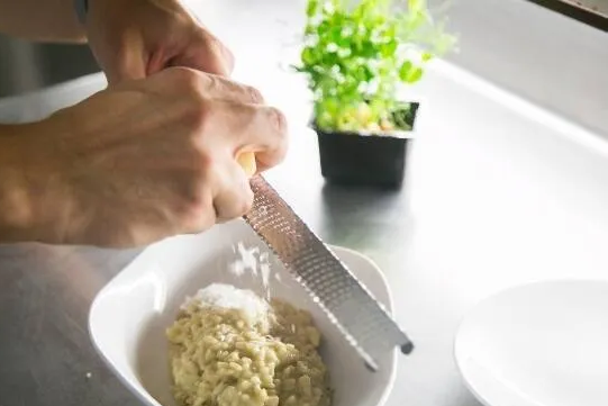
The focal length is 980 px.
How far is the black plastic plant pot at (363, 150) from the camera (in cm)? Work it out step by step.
Endpoints: (312, 127), (413, 127)
Actual size ≈ 9.6 cm
Size in the image = 413 − 312 = 101 px
Depth = focal length × actual size / size in the image = 980 × 9.6 / 101 = 93.1 cm
